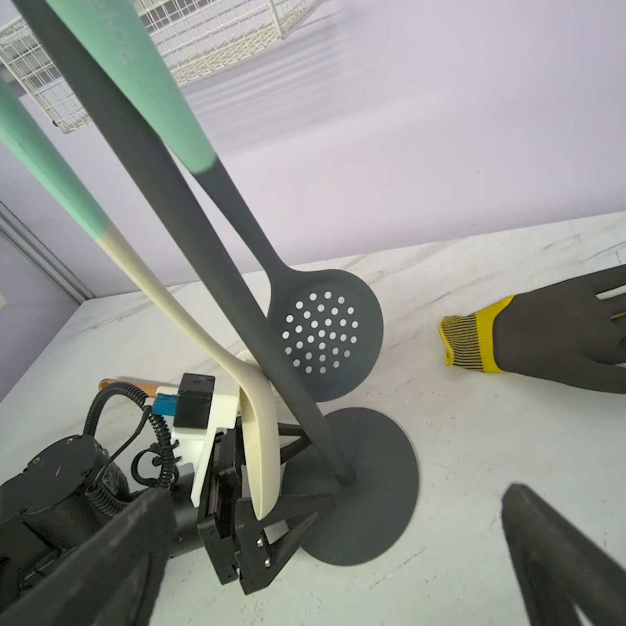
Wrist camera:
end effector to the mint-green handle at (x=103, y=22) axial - 68 millimetres.
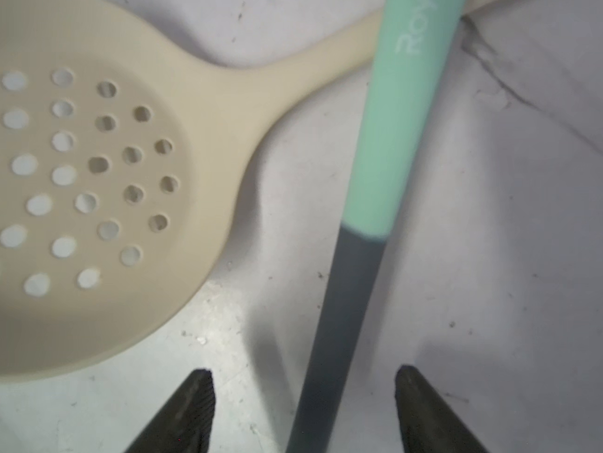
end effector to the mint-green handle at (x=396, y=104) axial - 20 millimetres.
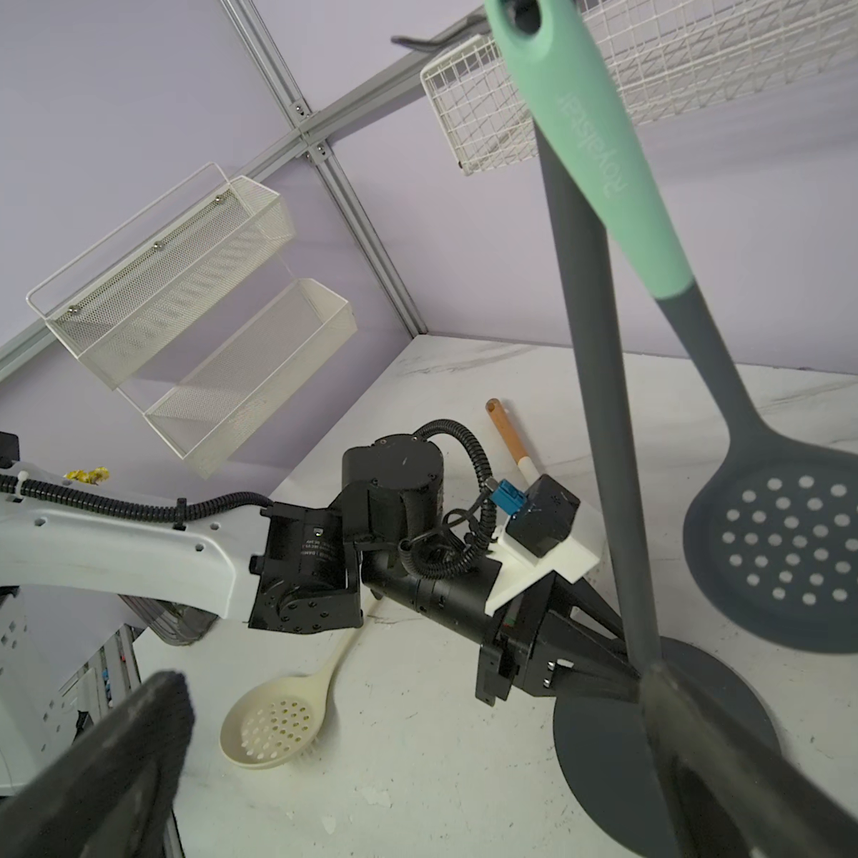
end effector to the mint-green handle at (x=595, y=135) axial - 57 millimetres.
